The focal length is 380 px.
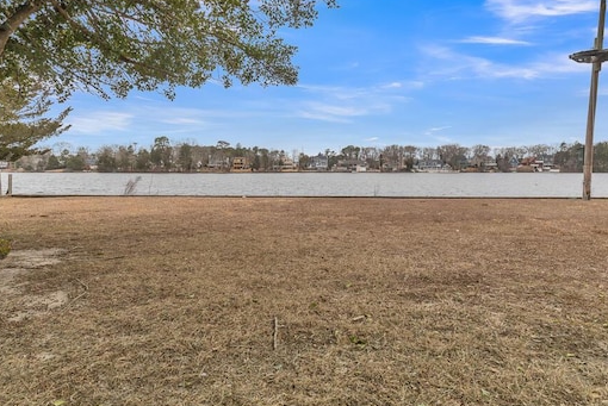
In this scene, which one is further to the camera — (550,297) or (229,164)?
(229,164)

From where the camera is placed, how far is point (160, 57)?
5.64 m

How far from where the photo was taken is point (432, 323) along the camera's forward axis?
2.77m

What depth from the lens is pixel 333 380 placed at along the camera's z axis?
2.04 metres

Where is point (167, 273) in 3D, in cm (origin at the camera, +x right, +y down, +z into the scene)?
(-150, 78, 430)

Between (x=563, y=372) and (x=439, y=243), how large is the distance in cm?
388

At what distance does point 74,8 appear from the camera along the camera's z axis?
17.2ft

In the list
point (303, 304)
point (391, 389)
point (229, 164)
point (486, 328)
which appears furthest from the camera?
point (229, 164)

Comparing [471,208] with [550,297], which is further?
[471,208]

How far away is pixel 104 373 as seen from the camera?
2202mm

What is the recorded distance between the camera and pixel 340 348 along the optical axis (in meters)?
2.43

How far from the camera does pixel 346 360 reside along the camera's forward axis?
226cm

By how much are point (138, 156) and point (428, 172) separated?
45.5 m

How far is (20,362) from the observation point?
2.36 meters

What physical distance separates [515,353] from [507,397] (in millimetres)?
544

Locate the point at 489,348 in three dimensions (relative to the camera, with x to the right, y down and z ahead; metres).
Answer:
(1.18, 0.93, 2.35)

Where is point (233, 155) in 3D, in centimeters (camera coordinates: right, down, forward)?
(-1127, -768, 6155)

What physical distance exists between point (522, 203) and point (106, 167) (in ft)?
179

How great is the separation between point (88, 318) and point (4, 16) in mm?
4053

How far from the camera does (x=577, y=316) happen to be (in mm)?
2818

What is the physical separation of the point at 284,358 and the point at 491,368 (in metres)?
1.20

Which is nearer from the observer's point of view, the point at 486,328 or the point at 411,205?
the point at 486,328

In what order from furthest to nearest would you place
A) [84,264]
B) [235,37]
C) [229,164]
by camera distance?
[229,164] → [235,37] → [84,264]
